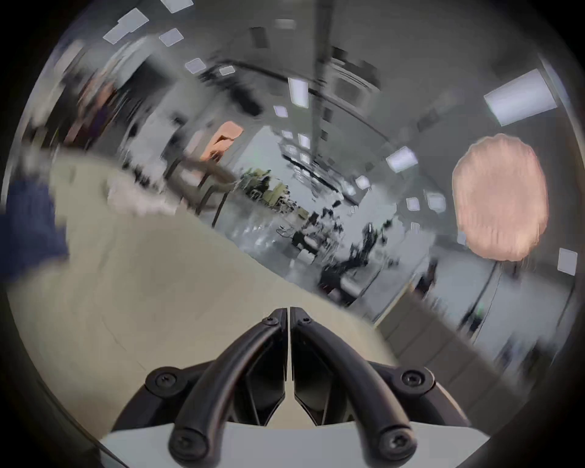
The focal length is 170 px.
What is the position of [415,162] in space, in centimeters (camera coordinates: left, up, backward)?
(-450.8, 264.9, -497.6)

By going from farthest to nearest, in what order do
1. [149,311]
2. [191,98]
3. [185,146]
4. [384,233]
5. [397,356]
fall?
[185,146] > [191,98] > [384,233] > [397,356] > [149,311]

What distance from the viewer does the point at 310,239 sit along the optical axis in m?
4.053

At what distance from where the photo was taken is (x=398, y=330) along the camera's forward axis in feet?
2.461

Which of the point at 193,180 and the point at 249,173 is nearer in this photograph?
the point at 193,180

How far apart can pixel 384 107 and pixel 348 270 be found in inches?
196.51

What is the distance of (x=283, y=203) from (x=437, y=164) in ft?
21.088

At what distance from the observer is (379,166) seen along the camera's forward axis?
635.3 centimetres

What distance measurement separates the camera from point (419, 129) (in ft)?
11.772

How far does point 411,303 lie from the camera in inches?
30.93

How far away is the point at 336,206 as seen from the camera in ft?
13.438

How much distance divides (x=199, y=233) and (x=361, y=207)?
5772mm

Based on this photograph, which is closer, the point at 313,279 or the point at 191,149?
the point at 313,279

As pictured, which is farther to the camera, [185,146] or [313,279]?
[185,146]

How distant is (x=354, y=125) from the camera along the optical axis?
18.393 ft

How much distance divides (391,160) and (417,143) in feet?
5.636

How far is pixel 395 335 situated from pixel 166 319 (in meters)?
1.036

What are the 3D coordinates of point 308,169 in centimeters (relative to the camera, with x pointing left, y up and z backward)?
(-72.7, 294.8, -752.1)

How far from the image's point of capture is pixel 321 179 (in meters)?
7.495

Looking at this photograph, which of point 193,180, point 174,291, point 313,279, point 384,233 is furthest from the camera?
point 313,279

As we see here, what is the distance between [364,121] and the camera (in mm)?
5111

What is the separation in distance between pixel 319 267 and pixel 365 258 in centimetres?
132.6

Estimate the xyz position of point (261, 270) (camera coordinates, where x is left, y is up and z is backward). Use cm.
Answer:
(16.0, -18.5, -86.6)
